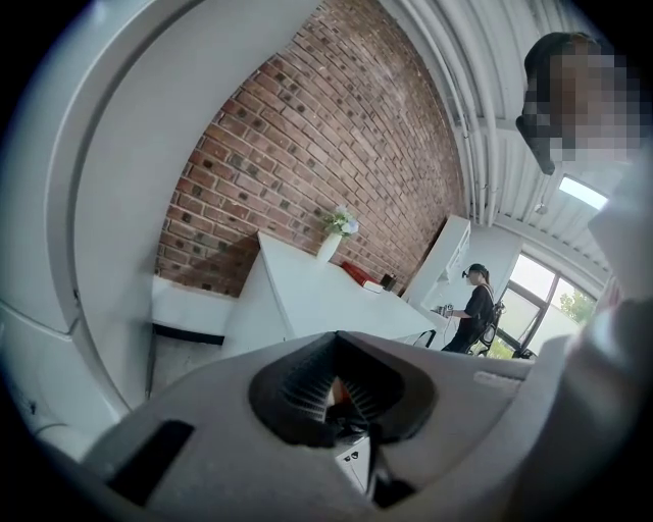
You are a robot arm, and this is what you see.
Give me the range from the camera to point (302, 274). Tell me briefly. About 20.7 inches from the camera.
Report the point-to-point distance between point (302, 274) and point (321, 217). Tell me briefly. approx 16.6 inches
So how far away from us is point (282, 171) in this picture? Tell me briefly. Estimated at 24.6 inches.
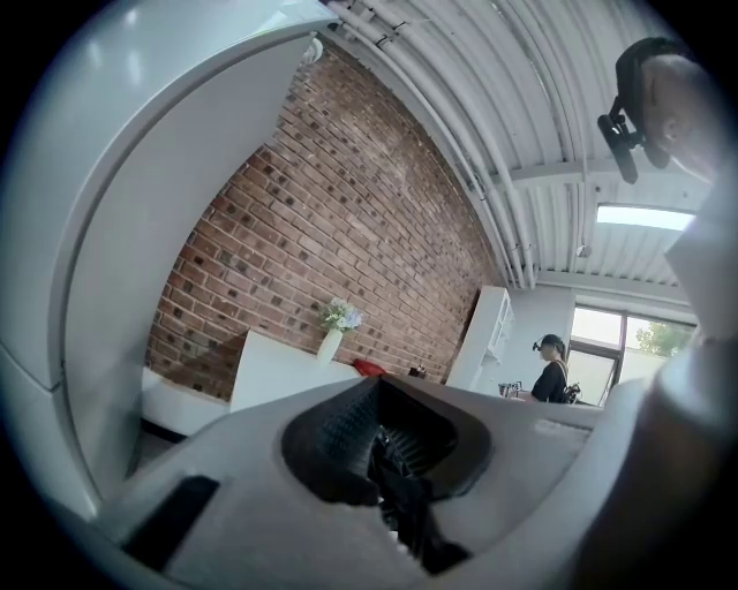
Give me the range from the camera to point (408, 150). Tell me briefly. About 41.0 inches from the camera.
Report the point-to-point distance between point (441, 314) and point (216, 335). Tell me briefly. approx 60.2 inches
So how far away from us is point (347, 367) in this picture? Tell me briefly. Estimated at 36.4 inches.
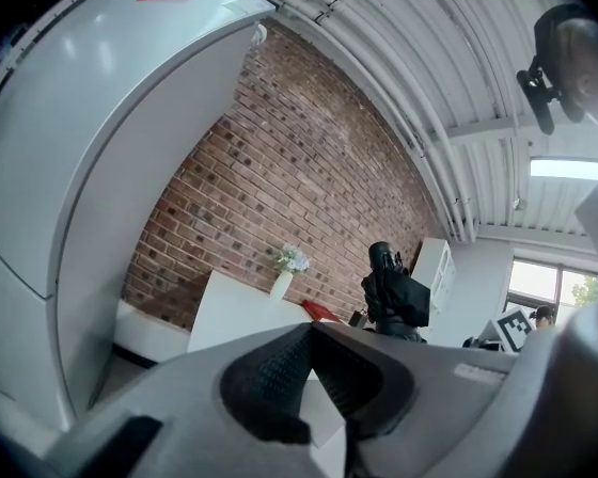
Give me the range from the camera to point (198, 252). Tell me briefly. About 29.6 inches from the camera.
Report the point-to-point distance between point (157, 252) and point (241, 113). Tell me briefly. approx 33.9 inches
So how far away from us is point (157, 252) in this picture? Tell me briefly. Estimated at 26.1 inches.
